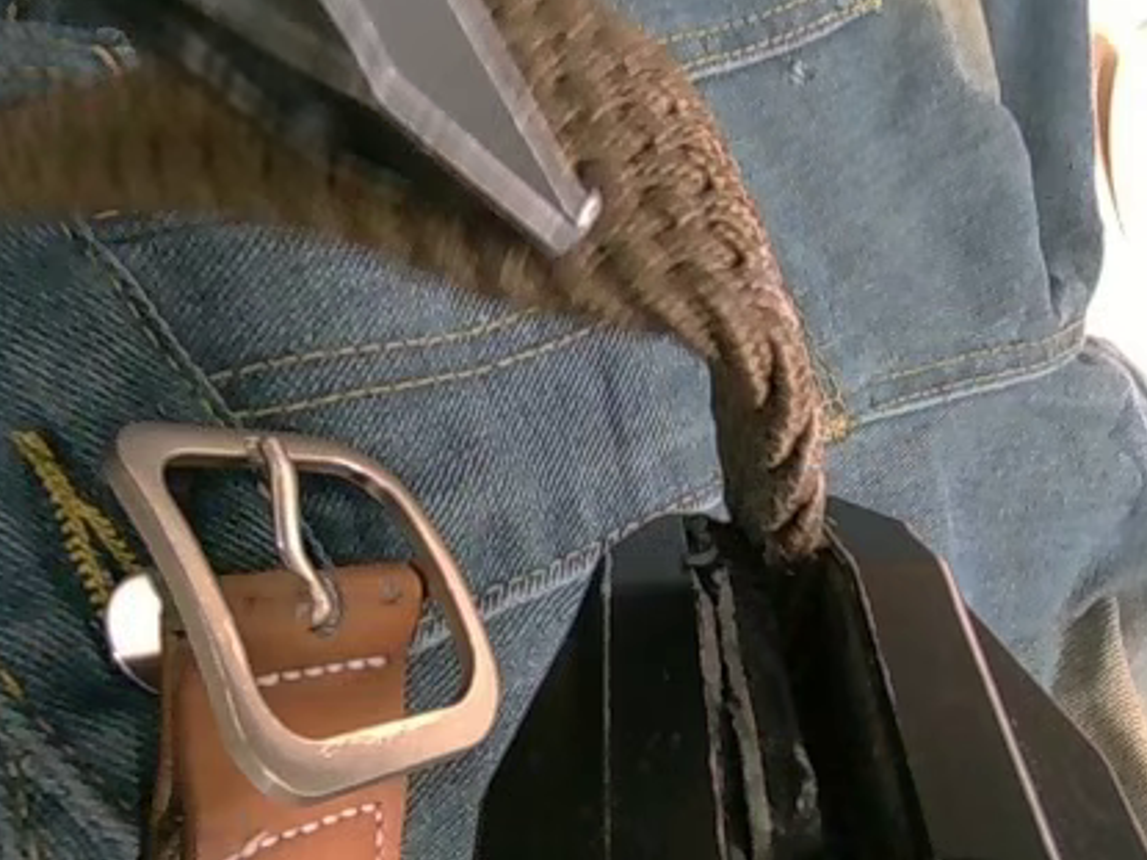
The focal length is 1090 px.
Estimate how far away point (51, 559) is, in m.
0.11
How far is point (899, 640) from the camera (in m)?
0.07
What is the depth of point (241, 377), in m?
0.14
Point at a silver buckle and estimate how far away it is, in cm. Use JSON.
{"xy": [294, 770], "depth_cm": 10.8}
